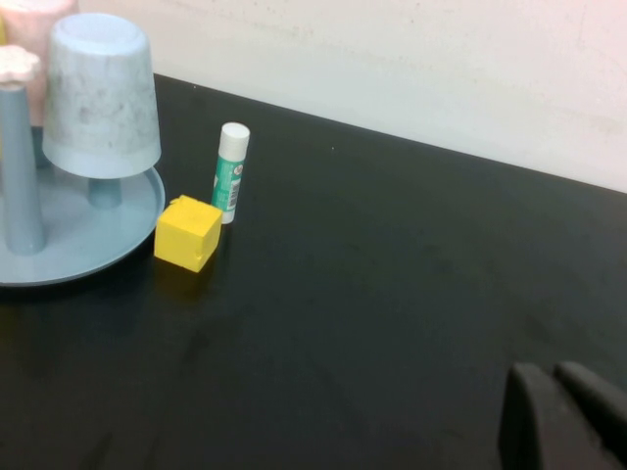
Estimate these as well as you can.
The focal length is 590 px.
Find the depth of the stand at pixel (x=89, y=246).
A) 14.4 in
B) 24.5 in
A)
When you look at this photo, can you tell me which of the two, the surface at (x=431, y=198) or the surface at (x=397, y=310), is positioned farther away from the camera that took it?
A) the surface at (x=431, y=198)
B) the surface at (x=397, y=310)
A)
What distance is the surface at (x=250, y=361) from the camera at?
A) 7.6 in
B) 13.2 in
B)
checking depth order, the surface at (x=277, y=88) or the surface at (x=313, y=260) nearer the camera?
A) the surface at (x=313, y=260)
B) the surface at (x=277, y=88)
A)
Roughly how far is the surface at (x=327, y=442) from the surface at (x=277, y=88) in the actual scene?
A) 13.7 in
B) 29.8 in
A)
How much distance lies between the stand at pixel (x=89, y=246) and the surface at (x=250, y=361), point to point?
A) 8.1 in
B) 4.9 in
B)
